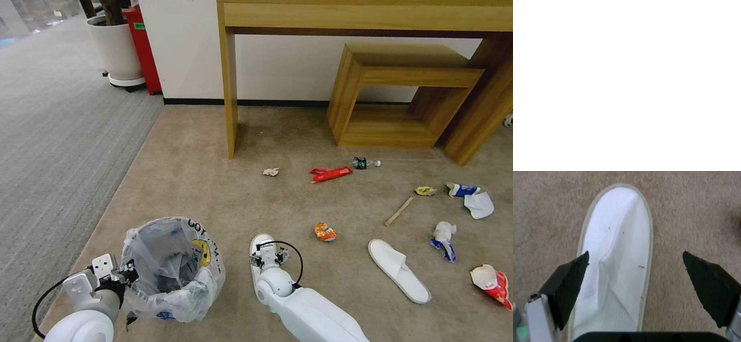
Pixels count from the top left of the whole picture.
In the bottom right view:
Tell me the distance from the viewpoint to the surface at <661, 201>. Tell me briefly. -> The depth is 20.0 centimetres.
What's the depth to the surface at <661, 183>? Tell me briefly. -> Somewhere near 21.1 centimetres.
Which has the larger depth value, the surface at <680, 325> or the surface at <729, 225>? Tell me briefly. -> I think the surface at <729, 225>.
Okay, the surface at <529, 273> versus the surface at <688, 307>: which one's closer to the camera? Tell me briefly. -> That would be the surface at <529, 273>.
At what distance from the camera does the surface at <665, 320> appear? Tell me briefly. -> The surface at <665, 320> sits about 15.0 centimetres away.
